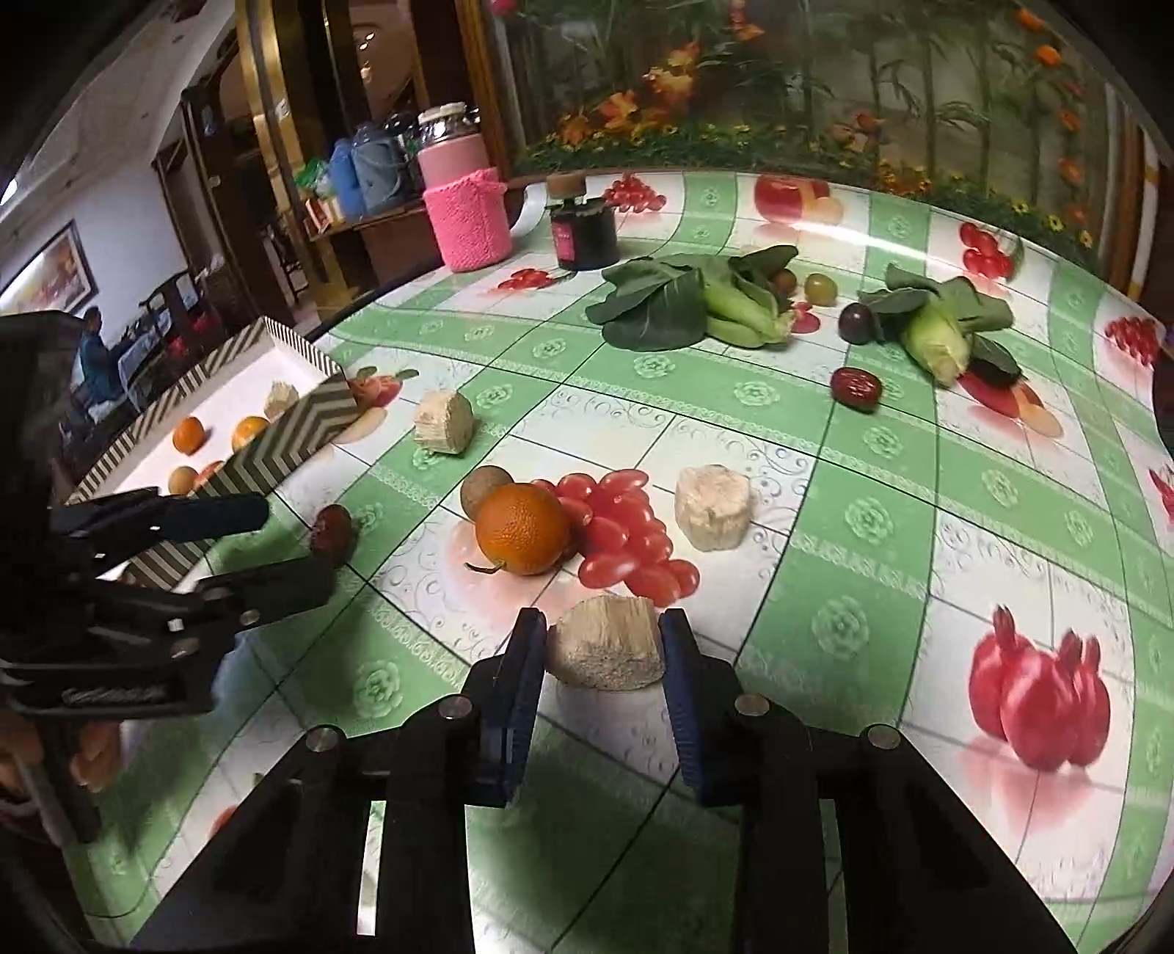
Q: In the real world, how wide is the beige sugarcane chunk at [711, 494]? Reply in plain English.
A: The beige sugarcane chunk at [711, 494] is approximately 2.6 cm in width.
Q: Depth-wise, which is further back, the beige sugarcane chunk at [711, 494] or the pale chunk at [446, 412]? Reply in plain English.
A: Of the beige sugarcane chunk at [711, 494] and the pale chunk at [446, 412], the more remote from the camera is the pale chunk.
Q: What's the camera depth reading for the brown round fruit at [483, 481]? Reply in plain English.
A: The camera's distance to the brown round fruit at [483, 481] comes out to 16.3 cm.
